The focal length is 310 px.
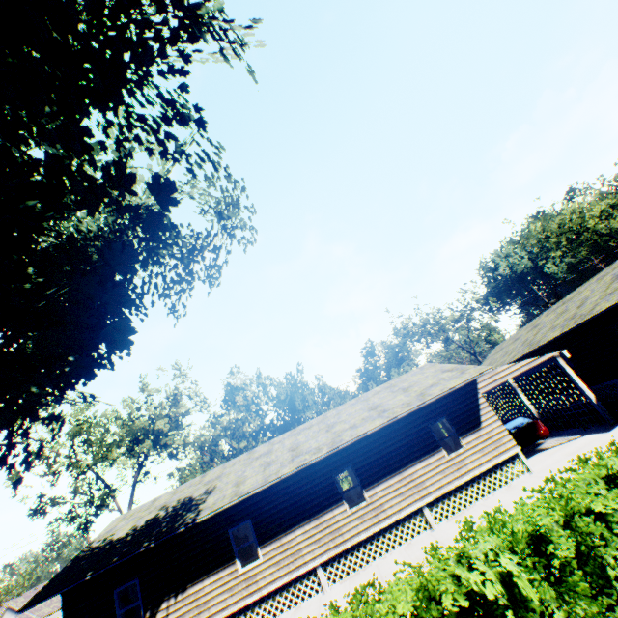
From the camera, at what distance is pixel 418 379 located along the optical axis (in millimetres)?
17906

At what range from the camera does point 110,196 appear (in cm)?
542

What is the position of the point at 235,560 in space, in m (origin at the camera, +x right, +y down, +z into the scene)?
(-3.07, 10.46, 12.85)

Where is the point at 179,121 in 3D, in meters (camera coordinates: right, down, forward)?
(-2.77, -4.01, 6.59)

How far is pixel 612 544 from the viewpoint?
4160 mm

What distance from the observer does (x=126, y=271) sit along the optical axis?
657cm

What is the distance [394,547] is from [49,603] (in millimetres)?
72142

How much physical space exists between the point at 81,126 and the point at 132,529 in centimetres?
1701

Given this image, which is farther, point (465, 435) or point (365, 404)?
point (365, 404)

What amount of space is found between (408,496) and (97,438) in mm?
25600

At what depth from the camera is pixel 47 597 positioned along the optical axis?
1175 cm

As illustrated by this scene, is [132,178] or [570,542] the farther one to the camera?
[132,178]

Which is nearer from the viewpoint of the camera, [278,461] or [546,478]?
[546,478]

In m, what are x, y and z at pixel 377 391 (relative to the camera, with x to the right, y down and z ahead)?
(4.29, 5.20, 19.45)

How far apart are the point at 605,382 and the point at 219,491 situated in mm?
22169

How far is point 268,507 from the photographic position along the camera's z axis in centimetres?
1359

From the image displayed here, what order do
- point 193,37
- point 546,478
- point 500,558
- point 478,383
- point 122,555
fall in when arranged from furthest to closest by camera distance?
point 478,383
point 122,555
point 193,37
point 546,478
point 500,558

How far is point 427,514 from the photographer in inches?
515

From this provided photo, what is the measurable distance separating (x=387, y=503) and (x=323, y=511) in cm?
277

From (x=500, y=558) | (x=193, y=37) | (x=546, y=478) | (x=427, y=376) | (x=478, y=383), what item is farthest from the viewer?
(x=427, y=376)

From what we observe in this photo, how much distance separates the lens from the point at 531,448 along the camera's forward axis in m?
17.2

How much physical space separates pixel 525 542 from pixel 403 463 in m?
10.3

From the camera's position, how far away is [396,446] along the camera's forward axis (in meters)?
14.3
